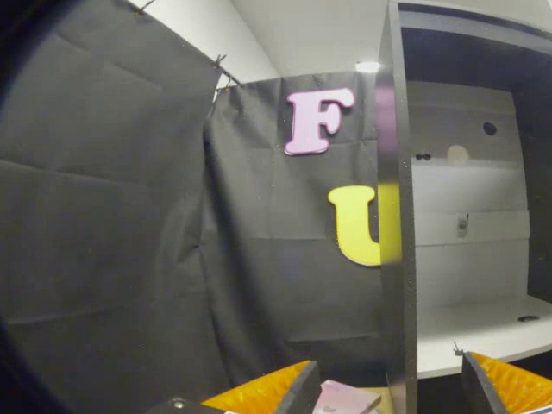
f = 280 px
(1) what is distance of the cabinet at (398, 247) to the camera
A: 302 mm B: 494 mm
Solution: A: 302 mm
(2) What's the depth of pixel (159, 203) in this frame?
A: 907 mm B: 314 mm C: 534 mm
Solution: A: 907 mm
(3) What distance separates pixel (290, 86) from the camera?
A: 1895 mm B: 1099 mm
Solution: B: 1099 mm
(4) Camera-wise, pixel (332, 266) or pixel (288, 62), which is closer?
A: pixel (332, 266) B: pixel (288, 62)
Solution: A: pixel (332, 266)
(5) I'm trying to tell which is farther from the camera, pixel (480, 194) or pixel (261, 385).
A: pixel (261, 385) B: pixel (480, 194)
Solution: B: pixel (480, 194)
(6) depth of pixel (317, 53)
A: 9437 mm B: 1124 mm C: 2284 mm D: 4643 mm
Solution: C: 2284 mm
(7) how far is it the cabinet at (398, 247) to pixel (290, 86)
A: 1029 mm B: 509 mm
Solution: A: 1029 mm
